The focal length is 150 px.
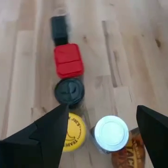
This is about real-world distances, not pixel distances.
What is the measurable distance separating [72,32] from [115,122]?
278mm

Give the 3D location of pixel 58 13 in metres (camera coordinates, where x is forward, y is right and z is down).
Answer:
(0.420, -0.070, -0.196)

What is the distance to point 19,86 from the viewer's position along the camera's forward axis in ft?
1.097

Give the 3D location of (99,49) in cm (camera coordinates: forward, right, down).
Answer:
(37.2, 3.9, -8.5)

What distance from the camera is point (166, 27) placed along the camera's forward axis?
401 millimetres

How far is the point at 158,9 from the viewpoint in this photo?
0.426 meters

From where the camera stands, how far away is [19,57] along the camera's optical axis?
1.196ft

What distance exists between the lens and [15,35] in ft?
1.283

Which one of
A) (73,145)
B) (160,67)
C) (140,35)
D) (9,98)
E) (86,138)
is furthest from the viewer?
(140,35)

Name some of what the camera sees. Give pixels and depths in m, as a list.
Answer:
- white-topped jar (111, 133): 0.192 m

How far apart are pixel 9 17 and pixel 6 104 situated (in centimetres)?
24.4

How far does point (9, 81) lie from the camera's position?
0.340 metres

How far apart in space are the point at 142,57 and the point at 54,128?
0.338 metres

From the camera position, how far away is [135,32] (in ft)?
1.292

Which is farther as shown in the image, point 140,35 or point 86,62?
point 140,35

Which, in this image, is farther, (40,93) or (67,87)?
(40,93)

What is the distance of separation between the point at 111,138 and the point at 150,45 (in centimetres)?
28.3

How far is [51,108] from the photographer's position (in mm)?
315
